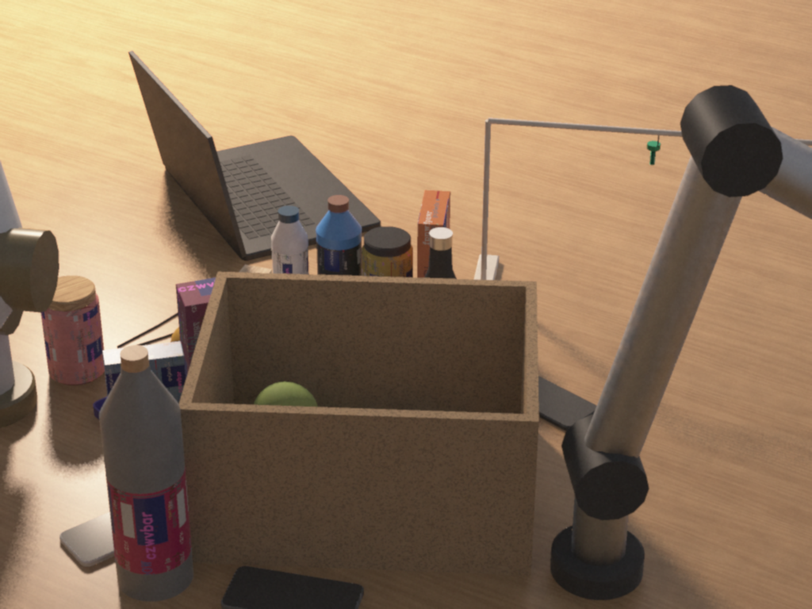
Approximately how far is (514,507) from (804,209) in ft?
1.59

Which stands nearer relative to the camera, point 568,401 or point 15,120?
point 568,401

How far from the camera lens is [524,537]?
6.542 feet

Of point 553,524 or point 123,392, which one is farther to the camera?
point 553,524

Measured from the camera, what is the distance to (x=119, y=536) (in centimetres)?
194.9

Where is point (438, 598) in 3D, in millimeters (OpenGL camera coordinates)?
(38, -336, -1989)

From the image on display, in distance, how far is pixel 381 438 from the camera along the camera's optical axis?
1.93 metres

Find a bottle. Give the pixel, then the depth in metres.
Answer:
[338,240], 2.474 metres

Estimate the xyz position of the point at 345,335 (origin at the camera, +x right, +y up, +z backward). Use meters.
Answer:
(-0.077, -0.040, -2.205)

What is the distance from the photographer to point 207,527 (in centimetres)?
201.3

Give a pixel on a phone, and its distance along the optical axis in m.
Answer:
[288, 591], 1.986 m

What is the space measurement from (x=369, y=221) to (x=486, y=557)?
33.04 inches

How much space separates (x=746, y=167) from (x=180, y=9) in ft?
6.56

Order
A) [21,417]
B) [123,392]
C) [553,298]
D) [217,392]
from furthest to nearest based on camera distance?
1. [553,298]
2. [21,417]
3. [217,392]
4. [123,392]

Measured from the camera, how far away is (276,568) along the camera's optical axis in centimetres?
203.4

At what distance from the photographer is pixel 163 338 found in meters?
2.45

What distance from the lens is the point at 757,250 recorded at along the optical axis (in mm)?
2670

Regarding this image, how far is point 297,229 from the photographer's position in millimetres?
2483

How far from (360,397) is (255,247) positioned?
18.86 inches
